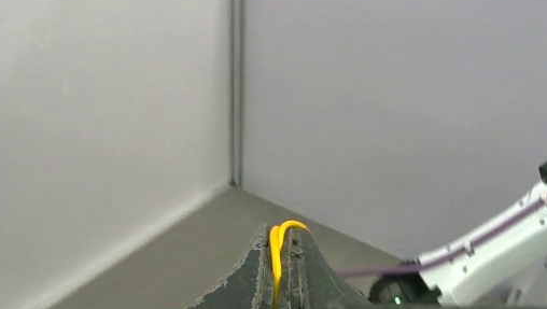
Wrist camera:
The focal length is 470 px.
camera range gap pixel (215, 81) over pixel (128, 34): 24.4 centimetres
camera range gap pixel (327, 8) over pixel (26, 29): 23.3 centimetres
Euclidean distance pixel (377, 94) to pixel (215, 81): 39.1 centimetres
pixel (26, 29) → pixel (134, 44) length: 20.7 centimetres
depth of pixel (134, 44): 89.8 centimetres
